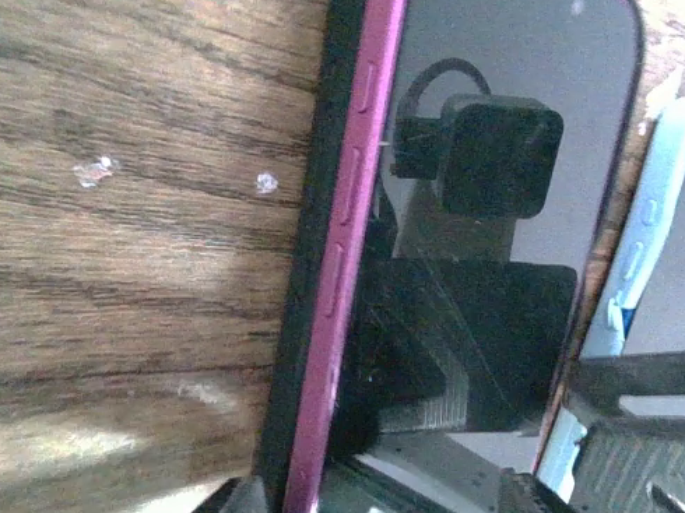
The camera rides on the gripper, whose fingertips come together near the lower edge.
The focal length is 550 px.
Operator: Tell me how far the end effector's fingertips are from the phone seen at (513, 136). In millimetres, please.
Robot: Something like 72 mm.
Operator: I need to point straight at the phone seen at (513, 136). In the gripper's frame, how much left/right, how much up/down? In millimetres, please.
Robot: It's 25 mm right and 58 mm up in the gripper's frame.
